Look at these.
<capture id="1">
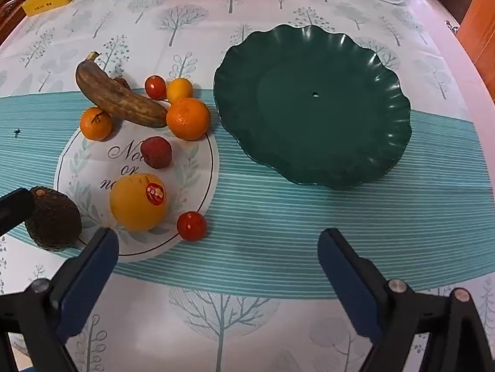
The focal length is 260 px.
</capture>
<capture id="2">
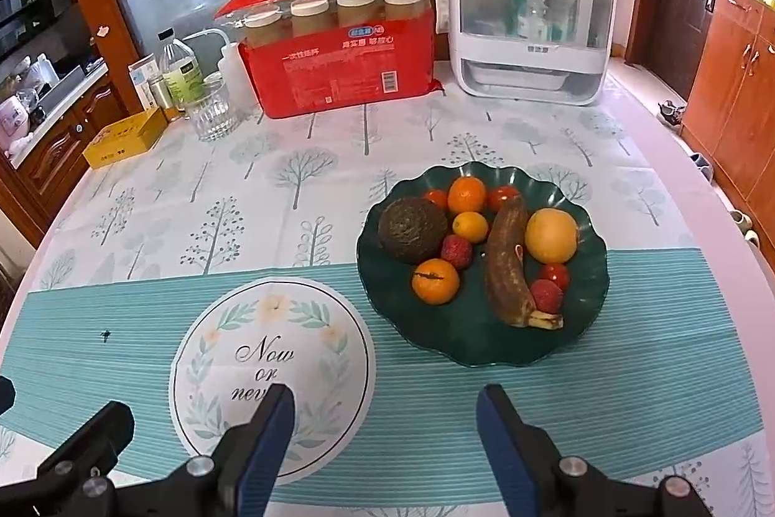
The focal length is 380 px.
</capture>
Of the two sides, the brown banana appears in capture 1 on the left.
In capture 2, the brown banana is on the right.
